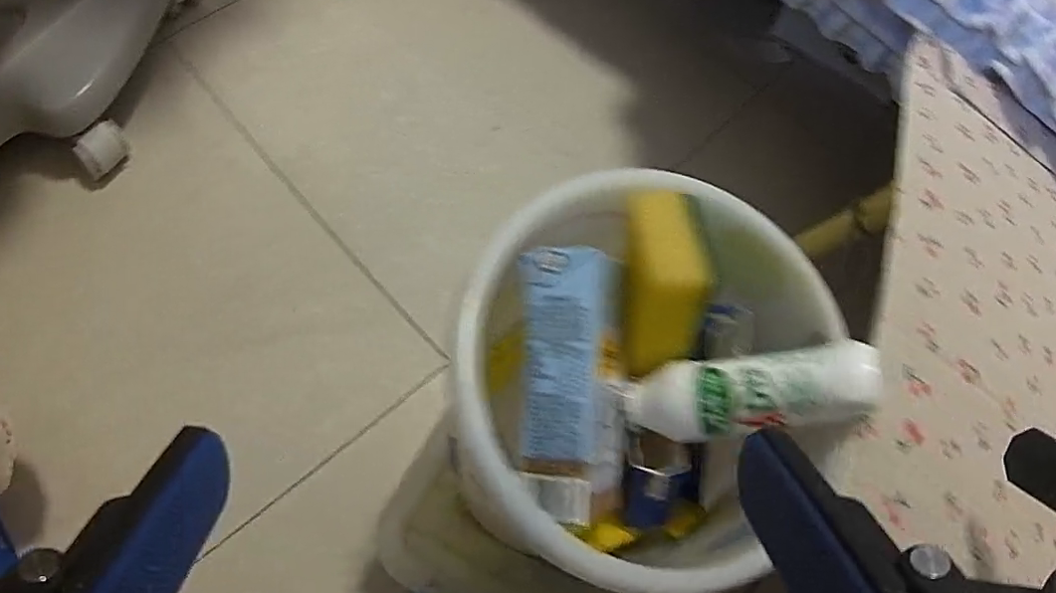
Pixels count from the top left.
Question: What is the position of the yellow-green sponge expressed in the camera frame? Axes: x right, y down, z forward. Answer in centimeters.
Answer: 7.6, 0.9, 24.4

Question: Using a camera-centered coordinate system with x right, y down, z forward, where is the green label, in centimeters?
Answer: 11.3, 5.6, 23.1

